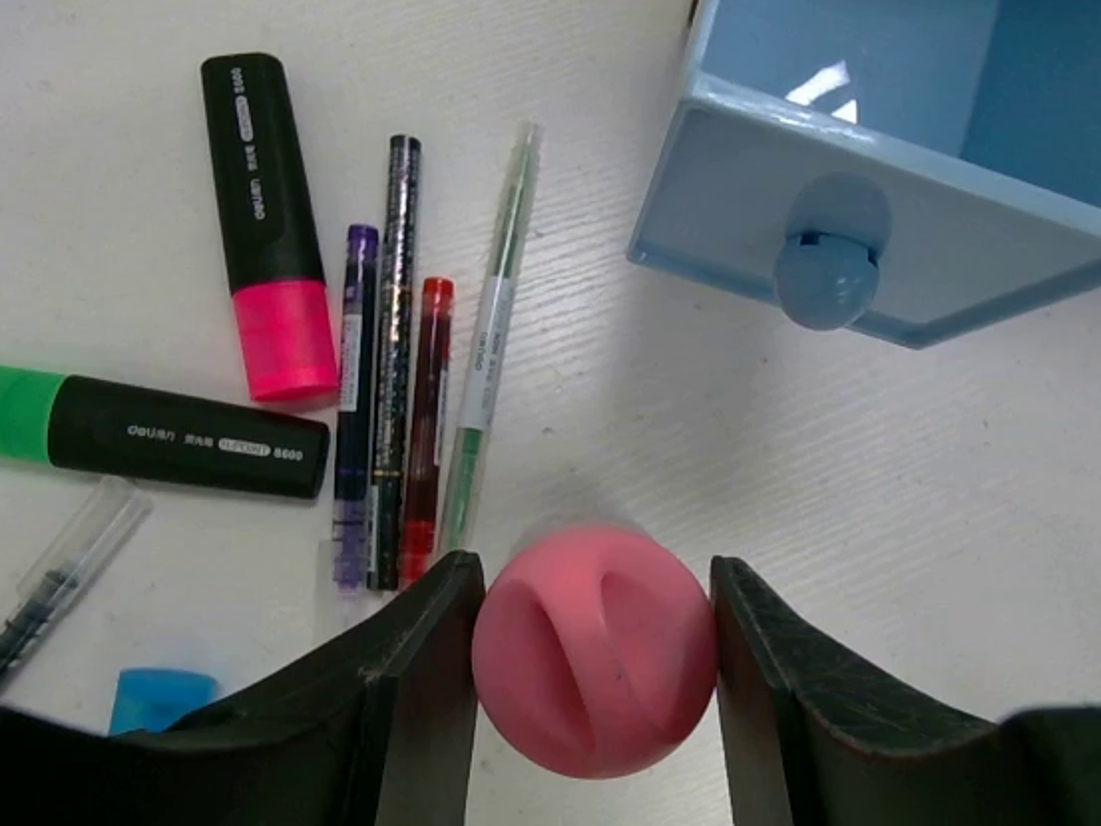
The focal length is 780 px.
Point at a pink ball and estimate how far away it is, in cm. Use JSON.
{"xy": [594, 651], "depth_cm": 11.9}
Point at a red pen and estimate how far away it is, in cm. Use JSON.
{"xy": [425, 416], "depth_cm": 23.9}
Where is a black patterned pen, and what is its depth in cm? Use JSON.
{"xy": [401, 277], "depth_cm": 24.1}
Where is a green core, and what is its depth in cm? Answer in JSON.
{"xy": [492, 319], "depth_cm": 24.4}
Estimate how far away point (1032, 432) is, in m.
0.271
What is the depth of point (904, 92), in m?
0.173
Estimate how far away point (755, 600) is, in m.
0.116
